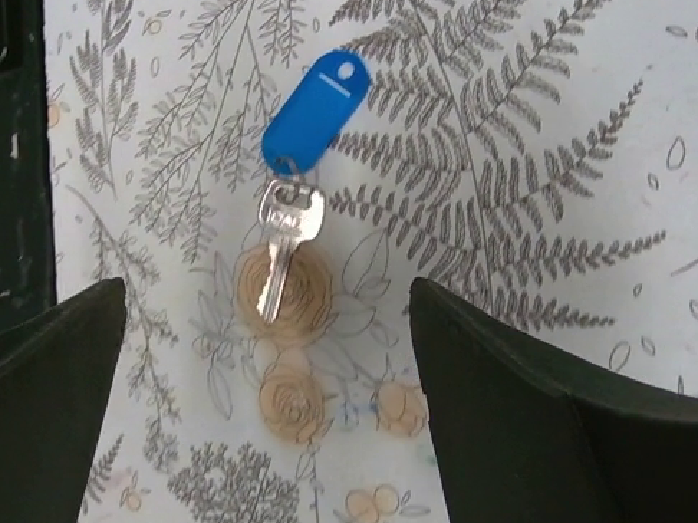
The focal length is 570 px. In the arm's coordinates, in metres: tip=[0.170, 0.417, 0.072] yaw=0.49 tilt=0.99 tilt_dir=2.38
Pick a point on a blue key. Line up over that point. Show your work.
Blue key: pixel (329, 95)
Where the gripper would land: (335, 281)
Gap right in the image ≈ 0.000 m
Gap up in the image ≈ 0.064 m
Image right, in the arm's axes = (cos(yaw), sin(yaw)) = (cos(0.49), sin(0.49)) = (0.882, 0.471)
Image up, in the arm's axes = (-sin(yaw), cos(yaw)) = (-0.471, 0.882)
Move = gap right × image right + gap up × image up = 0.000 × (0.882, 0.471) + 0.064 × (-0.471, 0.882) = (-0.030, 0.056) m
Target = tip + move = (0.170, 0.417) + (-0.030, 0.056) = (0.140, 0.473) m
Length of the move = √((-0.030)² + 0.056²) = 0.064 m
Lined up before the move (within 0.02 m)? 0.064 ≥ 0.02, so no
